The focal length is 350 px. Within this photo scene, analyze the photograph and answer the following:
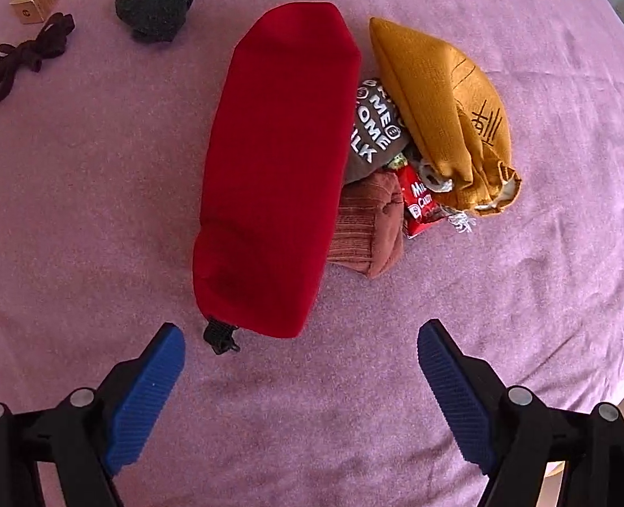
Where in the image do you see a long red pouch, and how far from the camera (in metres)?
(277, 174), 0.167 metres

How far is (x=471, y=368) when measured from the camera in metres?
0.087

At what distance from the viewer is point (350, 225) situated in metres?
0.188

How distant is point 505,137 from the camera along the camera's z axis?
0.701ft

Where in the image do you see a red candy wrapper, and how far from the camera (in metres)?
[421, 206], 0.207 metres

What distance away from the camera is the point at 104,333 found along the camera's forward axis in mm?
189

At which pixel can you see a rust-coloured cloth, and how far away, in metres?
(365, 225), 0.185 metres

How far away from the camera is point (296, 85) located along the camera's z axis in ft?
0.595

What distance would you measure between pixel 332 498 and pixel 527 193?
0.270 m

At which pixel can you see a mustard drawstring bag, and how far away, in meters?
(447, 118), 0.184 meters

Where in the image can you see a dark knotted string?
(29, 53)

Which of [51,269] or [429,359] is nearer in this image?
[429,359]

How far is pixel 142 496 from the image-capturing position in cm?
17.3

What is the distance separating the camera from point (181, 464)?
7.16 inches

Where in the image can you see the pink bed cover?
[17, 225]

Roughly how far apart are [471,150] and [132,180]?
0.218 m

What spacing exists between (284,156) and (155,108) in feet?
0.380

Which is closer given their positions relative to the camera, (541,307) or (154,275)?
(154,275)

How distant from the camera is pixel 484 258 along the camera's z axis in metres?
0.227

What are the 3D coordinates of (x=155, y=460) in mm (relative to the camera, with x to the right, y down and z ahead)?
(-100, 136, 180)

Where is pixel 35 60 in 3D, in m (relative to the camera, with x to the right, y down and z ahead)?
(-0.230, -0.158, 0.186)

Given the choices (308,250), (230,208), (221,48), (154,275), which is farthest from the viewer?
(221,48)

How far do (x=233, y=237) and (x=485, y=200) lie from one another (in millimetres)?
149
